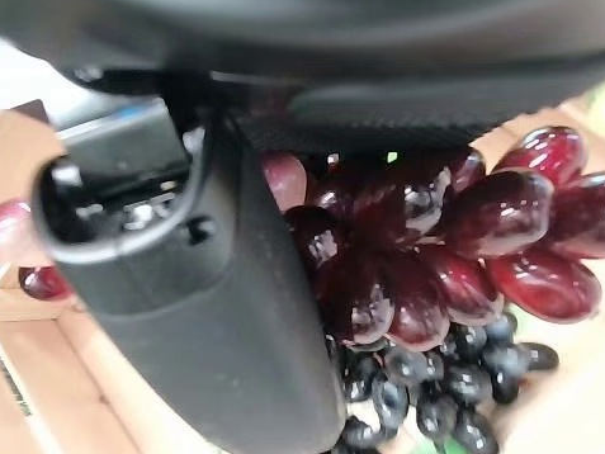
**Question:** Report the depth value at the point at <256, 426>.
**Answer:** 7.8cm or so.

**Question:** Can you tell how far the point at <193, 340> is from the camera?
**Answer:** Estimated at 6.2cm.

**Question:** Distance of the point at <321, 405> from the lens?
**Answer:** About 8.3cm from the camera.

